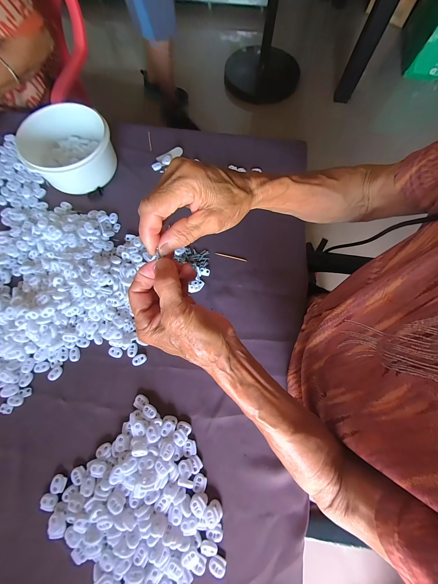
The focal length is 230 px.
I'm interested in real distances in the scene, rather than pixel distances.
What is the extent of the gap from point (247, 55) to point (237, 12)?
0.434 meters

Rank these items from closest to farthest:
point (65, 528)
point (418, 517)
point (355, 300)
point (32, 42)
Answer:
point (418, 517), point (355, 300), point (65, 528), point (32, 42)

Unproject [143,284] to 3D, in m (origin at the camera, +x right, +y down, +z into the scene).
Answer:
(-0.068, -0.007, 0.206)

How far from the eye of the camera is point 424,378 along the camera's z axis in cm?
17.8

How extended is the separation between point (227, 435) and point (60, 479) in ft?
0.795

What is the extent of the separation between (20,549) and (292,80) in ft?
6.361

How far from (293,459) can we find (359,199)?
32.0 cm

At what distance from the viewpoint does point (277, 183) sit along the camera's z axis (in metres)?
0.227

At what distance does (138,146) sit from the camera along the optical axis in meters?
0.505

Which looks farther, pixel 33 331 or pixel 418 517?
pixel 33 331

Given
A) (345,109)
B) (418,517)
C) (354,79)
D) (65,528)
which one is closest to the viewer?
(418,517)

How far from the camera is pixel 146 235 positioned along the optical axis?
0.599ft

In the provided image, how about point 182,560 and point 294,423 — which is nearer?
point 294,423

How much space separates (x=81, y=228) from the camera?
0.415 meters

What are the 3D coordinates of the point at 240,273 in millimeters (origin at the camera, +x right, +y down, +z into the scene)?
(41, -35, 425)

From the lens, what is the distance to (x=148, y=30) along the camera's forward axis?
0.831 m

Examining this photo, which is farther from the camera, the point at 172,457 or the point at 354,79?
the point at 354,79

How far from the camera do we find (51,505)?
30.9 cm

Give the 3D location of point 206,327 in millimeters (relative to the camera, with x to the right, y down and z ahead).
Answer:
(-11, 30, 193)

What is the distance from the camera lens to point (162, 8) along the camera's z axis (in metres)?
0.779

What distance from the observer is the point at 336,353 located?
0.981 feet

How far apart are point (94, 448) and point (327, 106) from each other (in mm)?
1769

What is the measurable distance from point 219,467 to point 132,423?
142 millimetres
